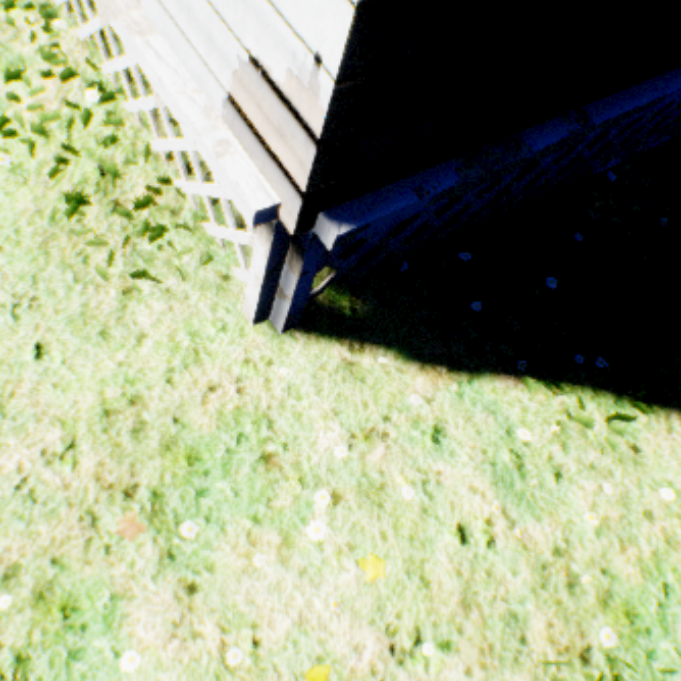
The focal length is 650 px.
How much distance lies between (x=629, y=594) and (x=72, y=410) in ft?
8.13

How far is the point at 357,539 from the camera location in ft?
8.77

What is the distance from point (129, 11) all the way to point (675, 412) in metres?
3.17

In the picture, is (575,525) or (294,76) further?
(575,525)

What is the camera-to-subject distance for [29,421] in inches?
107

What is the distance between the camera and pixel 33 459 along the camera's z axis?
2.65 m

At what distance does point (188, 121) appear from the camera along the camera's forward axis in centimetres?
241

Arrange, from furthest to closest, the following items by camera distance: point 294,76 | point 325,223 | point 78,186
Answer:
point 78,186 > point 325,223 > point 294,76

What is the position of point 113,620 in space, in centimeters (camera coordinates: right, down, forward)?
(-83, 101, 238)

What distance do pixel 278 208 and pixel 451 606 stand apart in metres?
1.69

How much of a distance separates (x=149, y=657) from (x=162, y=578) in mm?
273

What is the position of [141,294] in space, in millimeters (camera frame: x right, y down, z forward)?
(-946, -221, 3075)

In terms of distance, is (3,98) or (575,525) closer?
(575,525)

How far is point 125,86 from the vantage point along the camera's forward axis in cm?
347

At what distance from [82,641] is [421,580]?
4.20 feet

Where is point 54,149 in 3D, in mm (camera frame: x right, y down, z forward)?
(-1492, -994, 3346)

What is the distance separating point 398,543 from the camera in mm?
2689

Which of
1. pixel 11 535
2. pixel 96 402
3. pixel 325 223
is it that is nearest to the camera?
pixel 325 223

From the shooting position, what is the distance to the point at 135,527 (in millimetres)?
2559

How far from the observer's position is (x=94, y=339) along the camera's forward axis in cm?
293

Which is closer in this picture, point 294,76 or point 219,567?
point 294,76

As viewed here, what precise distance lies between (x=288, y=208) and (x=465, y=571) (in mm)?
1622

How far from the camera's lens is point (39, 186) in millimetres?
3234
